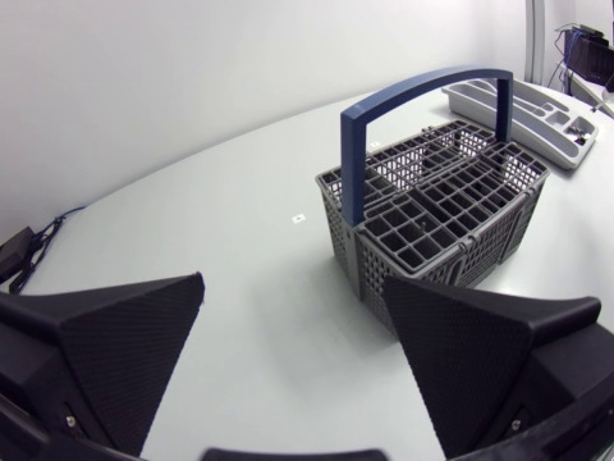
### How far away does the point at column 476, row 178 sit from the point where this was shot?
about 0.236 m

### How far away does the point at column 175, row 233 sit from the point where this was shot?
about 0.455 m

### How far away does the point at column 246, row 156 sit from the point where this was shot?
about 0.594 m

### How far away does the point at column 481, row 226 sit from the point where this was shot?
about 0.201 m

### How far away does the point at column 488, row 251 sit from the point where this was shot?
about 0.240 m

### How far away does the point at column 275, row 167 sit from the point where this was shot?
about 0.540 m

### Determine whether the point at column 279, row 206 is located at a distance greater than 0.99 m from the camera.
no

